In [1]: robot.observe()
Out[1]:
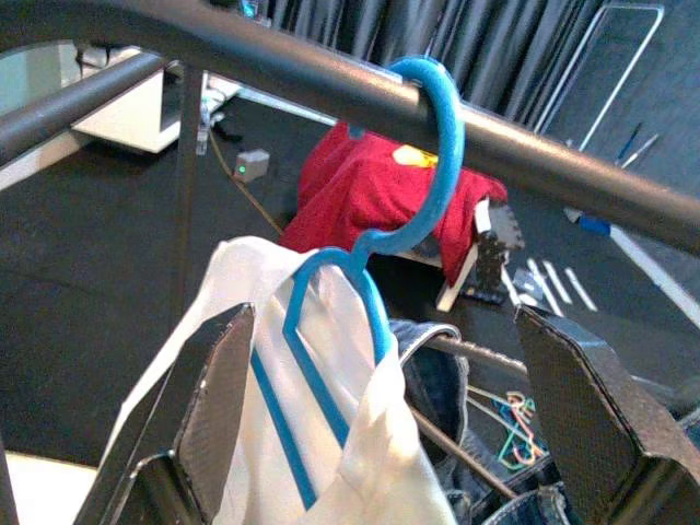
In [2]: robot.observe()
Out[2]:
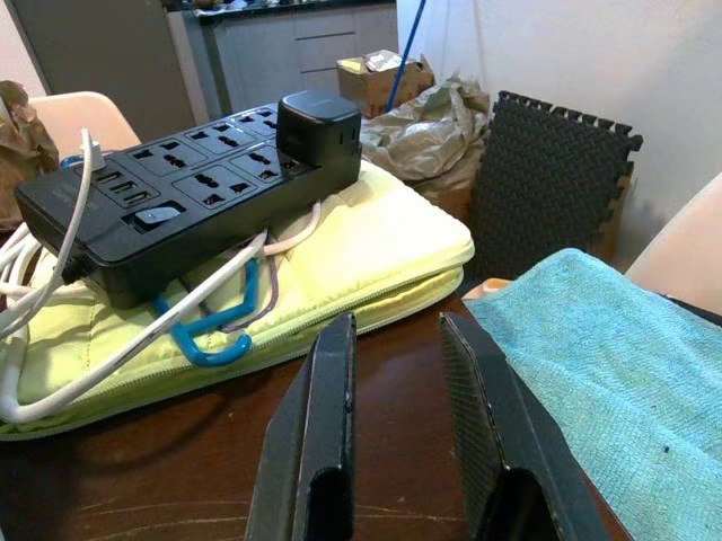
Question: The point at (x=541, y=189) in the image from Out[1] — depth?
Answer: Roughly 5.2in from the viewpoint.

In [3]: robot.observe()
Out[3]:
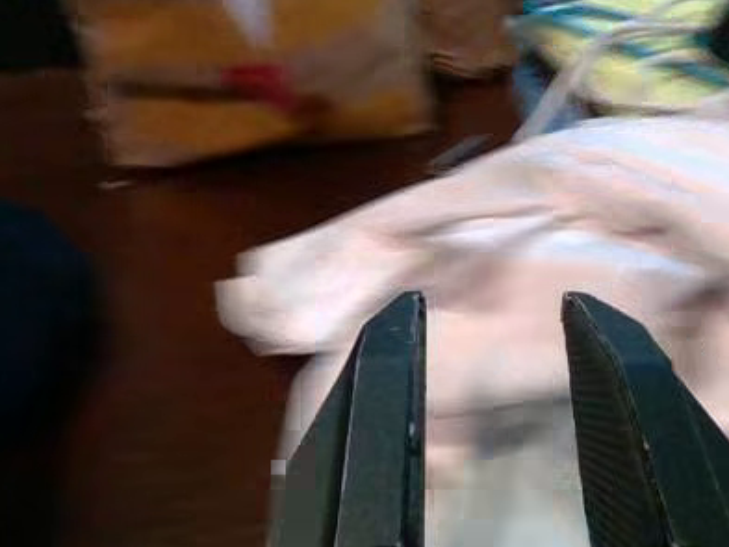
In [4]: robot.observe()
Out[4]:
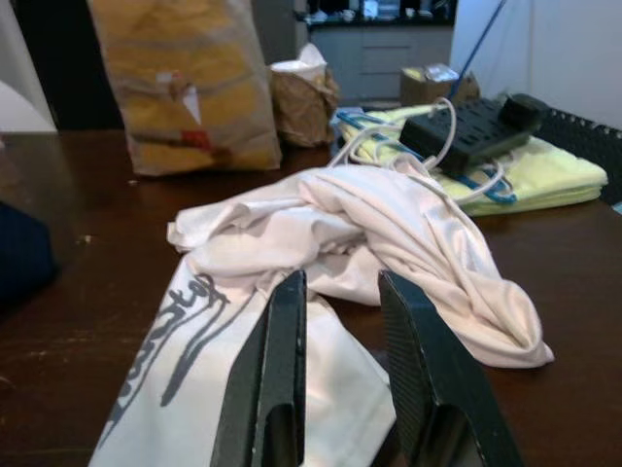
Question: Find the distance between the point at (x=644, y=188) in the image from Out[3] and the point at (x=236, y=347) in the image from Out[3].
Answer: Close to 7.0in.

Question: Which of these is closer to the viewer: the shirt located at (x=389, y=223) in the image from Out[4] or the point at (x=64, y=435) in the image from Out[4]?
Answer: The point at (x=64, y=435) in the image from Out[4] is nearer the lens.

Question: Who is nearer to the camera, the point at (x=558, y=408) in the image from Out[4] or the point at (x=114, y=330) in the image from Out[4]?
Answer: The point at (x=558, y=408) in the image from Out[4], it seems.

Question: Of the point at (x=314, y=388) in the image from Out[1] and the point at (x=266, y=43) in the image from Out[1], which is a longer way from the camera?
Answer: The point at (x=314, y=388) in the image from Out[1] sits farther back.

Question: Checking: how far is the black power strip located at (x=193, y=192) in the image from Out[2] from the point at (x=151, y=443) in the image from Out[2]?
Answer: They're about 5.2in apart.

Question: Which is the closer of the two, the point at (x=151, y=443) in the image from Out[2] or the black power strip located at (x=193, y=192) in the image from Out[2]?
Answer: The point at (x=151, y=443) in the image from Out[2] is nearer the lens.

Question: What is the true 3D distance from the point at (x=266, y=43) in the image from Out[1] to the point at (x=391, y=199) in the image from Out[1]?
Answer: They're about 44.5in apart.

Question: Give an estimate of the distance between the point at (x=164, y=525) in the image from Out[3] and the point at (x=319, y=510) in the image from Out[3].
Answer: Close to 7.8in.

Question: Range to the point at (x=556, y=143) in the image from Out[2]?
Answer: Its depth is about 42.4in.

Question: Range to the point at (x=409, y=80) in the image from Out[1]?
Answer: Its depth is about 4.8in.

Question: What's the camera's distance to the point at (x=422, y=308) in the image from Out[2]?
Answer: It's about 9.8in away.

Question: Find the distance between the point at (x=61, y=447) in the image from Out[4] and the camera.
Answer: It's 8.3in away.

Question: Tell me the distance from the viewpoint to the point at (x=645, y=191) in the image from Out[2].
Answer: About 41.0in from the camera.

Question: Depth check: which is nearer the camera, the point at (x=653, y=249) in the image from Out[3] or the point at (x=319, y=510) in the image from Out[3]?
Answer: Should be the point at (x=319, y=510) in the image from Out[3].

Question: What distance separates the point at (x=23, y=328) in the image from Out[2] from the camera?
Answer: 8.6in or so.

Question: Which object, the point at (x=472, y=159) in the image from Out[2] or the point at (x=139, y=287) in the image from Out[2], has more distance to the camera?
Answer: Looks like the point at (x=472, y=159) in the image from Out[2].

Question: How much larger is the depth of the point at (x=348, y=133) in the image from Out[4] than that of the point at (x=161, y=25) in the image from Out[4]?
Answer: Just about 8.8in.

